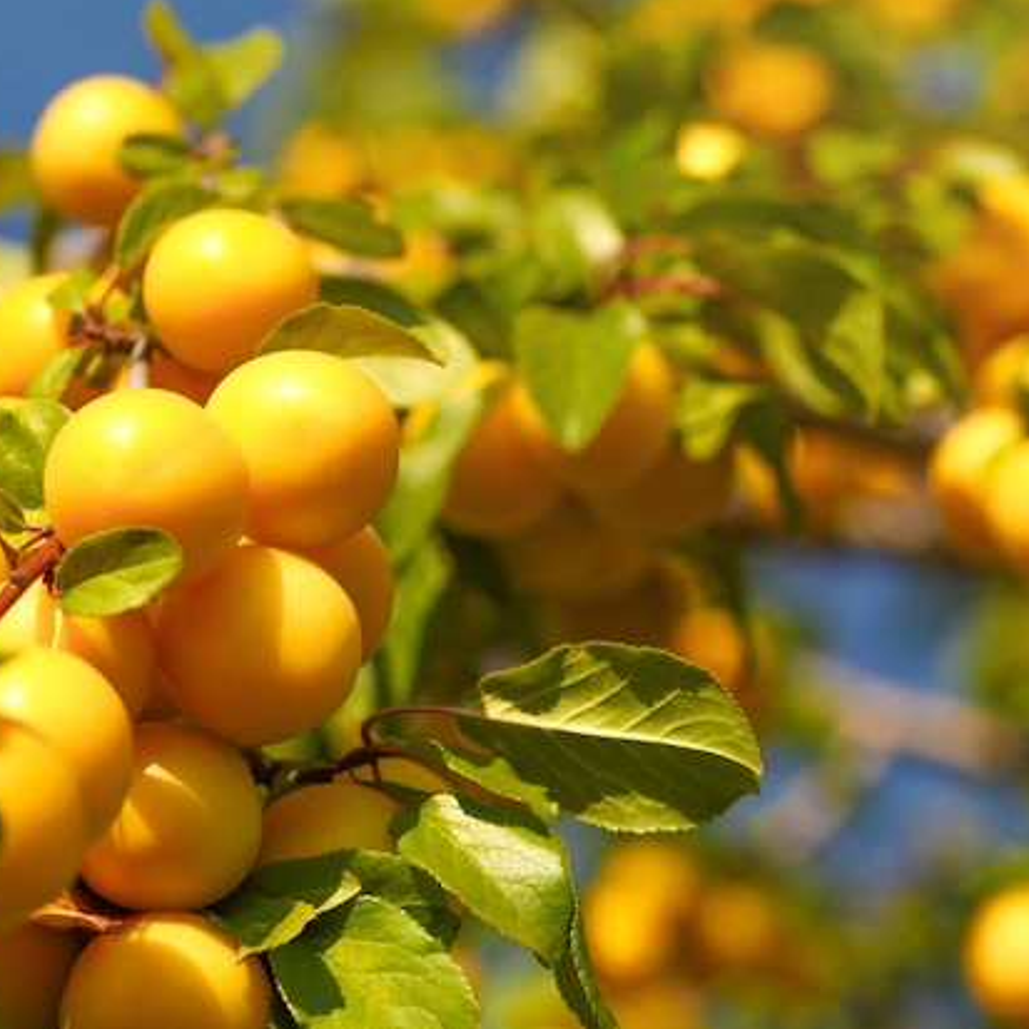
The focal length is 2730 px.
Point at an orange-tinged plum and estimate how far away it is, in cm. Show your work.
Location: (21, 818)
Endpoints: (13, 928), (18, 723)
Size in the image = sqrt((18 - 13)**2 + (928 - 723)**2) = 205 px
True size ~ 2.6 cm
Distance = focal length * true size / size in the image = 2730 * 2.6 / 205 = 34.6 cm
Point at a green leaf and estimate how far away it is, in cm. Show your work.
Location: (621, 736)
Endpoints: (479, 698), (758, 771)
Size in the image = sqrt((758 - 479)**2 + (771 - 698)**2) = 288 px
True size ~ 4.4 cm
Distance = focal length * true size / size in the image = 2730 * 4.4 / 288 = 41.7 cm
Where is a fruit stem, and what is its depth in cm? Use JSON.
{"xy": [3, 601], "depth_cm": 37.6}
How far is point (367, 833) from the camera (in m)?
0.405
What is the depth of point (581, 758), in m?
0.418
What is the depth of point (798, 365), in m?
0.597
